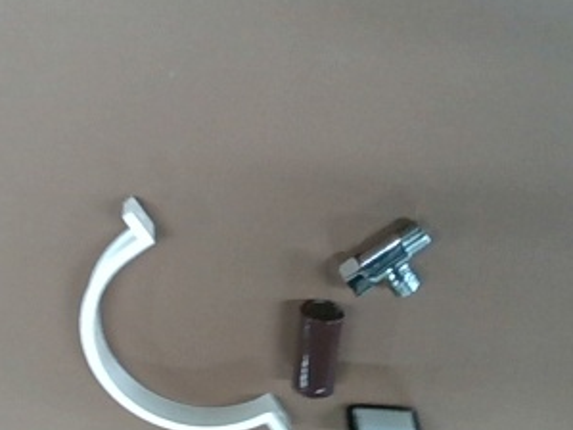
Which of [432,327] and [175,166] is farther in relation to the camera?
[432,327]

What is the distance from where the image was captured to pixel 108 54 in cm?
43.9

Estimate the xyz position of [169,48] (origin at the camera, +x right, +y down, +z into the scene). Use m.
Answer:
(-0.070, -0.098, 0.440)

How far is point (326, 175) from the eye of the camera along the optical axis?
0.476 metres

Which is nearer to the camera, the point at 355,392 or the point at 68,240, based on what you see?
the point at 68,240

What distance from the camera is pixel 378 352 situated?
1.725 ft

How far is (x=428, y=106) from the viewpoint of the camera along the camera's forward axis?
465mm

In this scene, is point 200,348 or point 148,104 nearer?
point 148,104

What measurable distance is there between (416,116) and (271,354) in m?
0.189

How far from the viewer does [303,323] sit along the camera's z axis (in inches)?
19.40

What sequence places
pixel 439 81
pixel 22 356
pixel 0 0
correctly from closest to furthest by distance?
pixel 0 0 < pixel 439 81 < pixel 22 356

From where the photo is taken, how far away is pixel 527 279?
511mm

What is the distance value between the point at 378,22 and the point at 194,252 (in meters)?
0.182

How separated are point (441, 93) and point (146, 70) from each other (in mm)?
177

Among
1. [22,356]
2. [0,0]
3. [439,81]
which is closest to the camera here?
[0,0]

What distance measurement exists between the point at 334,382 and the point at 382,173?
0.477ft

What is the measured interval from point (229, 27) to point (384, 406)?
0.941 ft

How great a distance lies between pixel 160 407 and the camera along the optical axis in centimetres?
51.7

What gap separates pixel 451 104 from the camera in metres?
0.465

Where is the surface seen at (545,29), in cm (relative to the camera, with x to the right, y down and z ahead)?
(14.6, -10.6, 45.3)

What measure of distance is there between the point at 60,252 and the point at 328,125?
19.4cm

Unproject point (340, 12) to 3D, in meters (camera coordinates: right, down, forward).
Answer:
(0.029, -0.116, 0.440)

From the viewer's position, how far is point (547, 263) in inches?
20.01
